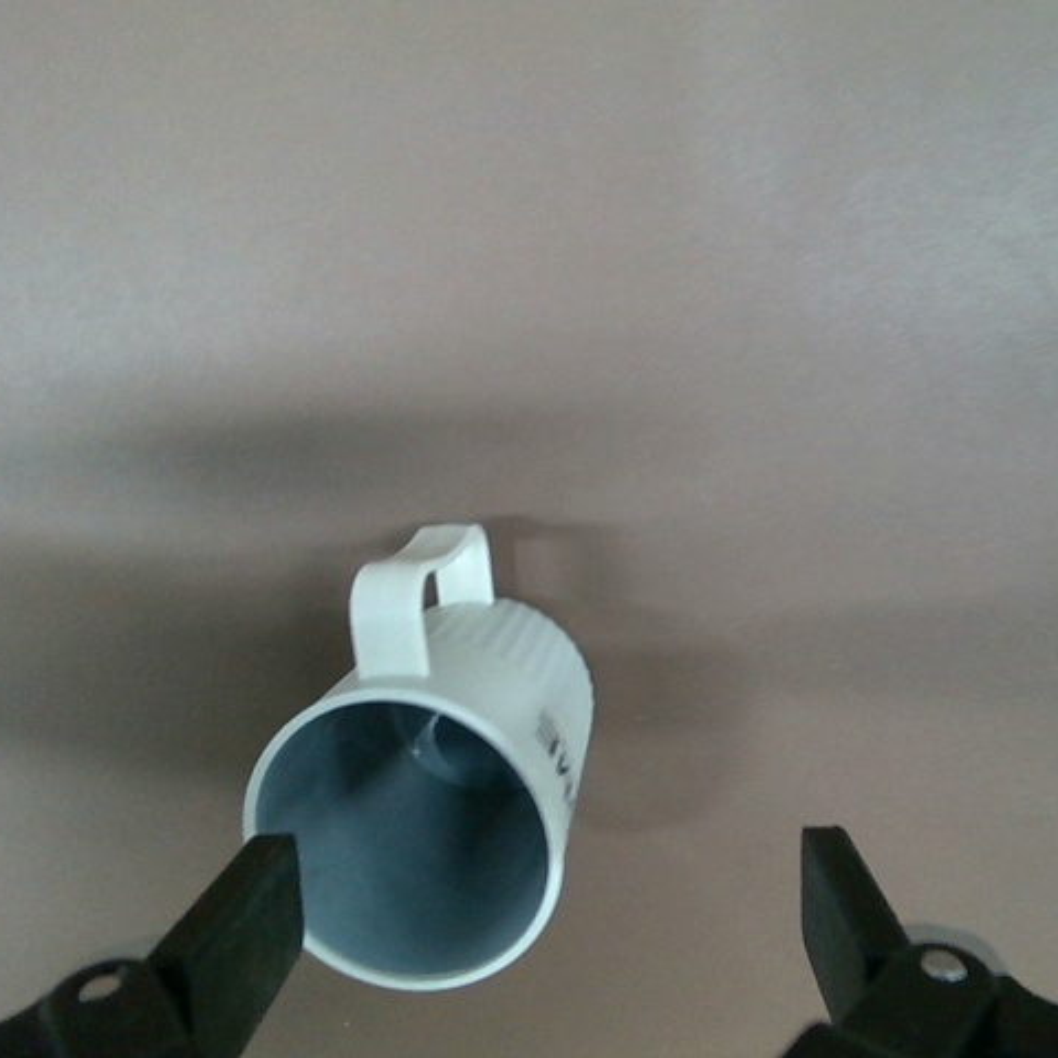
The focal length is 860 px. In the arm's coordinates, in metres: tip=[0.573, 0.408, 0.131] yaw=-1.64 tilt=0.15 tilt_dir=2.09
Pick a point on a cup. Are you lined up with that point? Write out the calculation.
Cup: at (444, 792)
Spot straight below the gripper: (623, 631)
Gap right in the picture ~ -0.059 m
Gap up in the picture ~ -0.050 m
Picture right, in the arm's axes = (cos(yaw), sin(yaw)) = (cos(-1.64), sin(-1.64)) = (-0.069, -0.998)
Picture up, in the arm's axes = (-sin(yaw), cos(yaw)) = (0.998, -0.069)
Move = gap right * picture right + gap up * picture up = -0.059 * (-0.069, -0.998) + (-0.050) * (0.998, -0.069) = (-0.046, 0.062) m
Target = tip + move = (0.573, 0.408) + (-0.046, 0.062) = (0.527, 0.470) m
Length of the move = sqrt((-0.046)**2 + 0.062**2) = 0.077 m
Lined up (within 0.02 m)? 0.077 >= 0.02, so no
